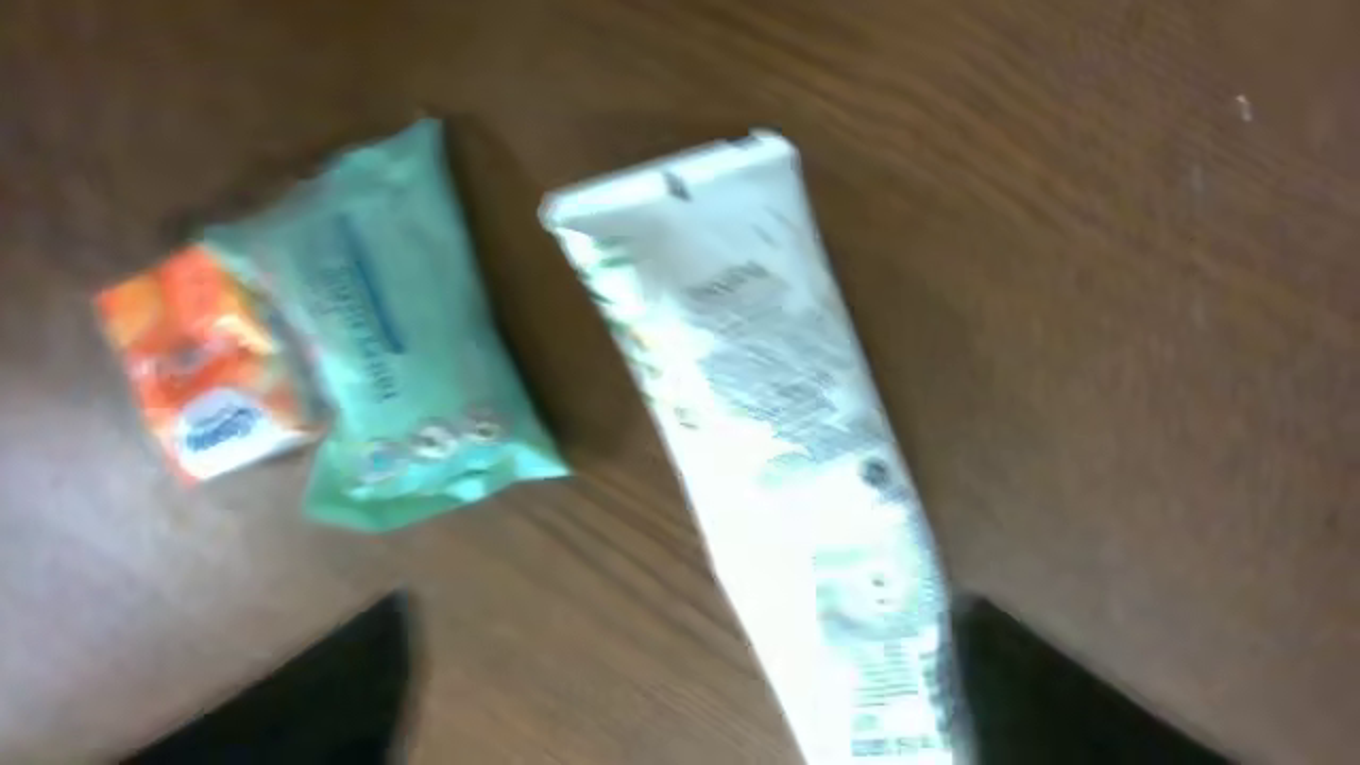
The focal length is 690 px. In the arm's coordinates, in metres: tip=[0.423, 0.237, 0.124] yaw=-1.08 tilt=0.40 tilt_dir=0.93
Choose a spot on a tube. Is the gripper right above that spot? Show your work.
Tube: pixel (797, 460)
Where the gripper would land: (746, 460)
Offset right in the picture ~ 0.015 m
Offset up in the picture ~ 0.005 m
Picture right, in the arm's axes = (cos(yaw), sin(yaw)) = (cos(-1.08), sin(-1.08)) = (0.471, -0.882)
Picture up, in the arm's axes = (-sin(yaw), cos(yaw)) = (0.882, 0.471)
Move = offset right * picture right + offset up * picture up = 0.015 * (0.471, -0.882) + 0.005 * (0.882, 0.471) = (0.011, -0.011) m
Target = tip + move = (0.423, 0.237) + (0.011, -0.011) = (0.434, 0.226) m
Length of the move = sqrt(0.011**2 + (-0.011)**2) = 0.016 m
Lined up (within 0.02 m)? 0.016 < 0.02, so yes
